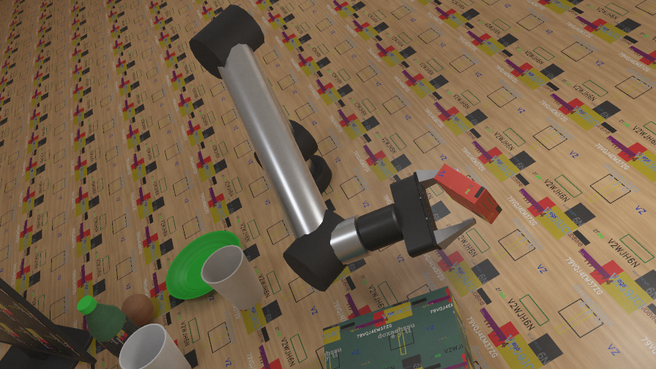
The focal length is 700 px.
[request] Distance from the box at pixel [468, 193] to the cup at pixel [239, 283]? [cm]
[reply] 45 cm or so.
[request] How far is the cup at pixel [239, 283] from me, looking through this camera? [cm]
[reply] That's 120 cm.
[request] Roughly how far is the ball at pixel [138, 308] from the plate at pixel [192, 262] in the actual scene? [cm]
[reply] Just about 15 cm.
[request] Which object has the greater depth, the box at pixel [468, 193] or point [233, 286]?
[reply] Point [233, 286] is more distant.
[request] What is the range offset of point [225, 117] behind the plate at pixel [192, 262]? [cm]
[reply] Roughly 37 cm.
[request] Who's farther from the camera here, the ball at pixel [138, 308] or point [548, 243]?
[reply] The ball at pixel [138, 308] is farther.
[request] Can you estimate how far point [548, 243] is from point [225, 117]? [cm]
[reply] That's roughly 96 cm.
